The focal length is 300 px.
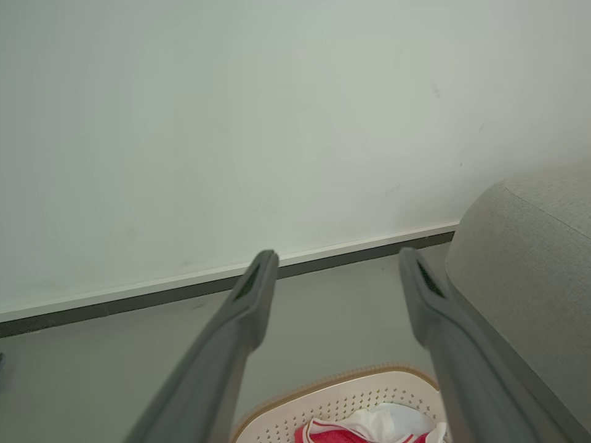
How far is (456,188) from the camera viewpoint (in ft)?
2.48

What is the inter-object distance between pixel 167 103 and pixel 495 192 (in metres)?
0.56

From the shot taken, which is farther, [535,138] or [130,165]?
[535,138]

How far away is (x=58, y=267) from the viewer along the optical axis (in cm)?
57.8

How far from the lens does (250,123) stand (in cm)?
52.5

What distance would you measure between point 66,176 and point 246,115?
0.29 meters

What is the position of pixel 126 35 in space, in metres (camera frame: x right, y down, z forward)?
(-0.227, -0.251, 0.416)

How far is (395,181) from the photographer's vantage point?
684 mm

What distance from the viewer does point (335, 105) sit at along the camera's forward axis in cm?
54.5

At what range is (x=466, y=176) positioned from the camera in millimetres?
740

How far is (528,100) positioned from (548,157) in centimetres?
24.7

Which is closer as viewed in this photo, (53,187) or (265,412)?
(265,412)

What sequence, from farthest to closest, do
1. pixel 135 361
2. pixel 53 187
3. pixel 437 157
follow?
pixel 437 157 → pixel 135 361 → pixel 53 187

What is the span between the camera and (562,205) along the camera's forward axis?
396mm

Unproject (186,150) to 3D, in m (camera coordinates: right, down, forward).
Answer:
(-0.182, -0.119, 0.523)

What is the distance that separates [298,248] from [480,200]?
39.6 cm

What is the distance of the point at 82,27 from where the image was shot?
400 millimetres

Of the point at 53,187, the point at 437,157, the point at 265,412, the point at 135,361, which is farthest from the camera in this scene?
the point at 437,157

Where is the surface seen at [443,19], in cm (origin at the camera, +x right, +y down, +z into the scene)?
(26.6, -36.7, 50.5)

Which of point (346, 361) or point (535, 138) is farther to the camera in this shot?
point (535, 138)

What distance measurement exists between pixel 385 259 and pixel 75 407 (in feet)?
2.20

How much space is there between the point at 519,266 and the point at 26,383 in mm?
830

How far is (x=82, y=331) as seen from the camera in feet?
2.05
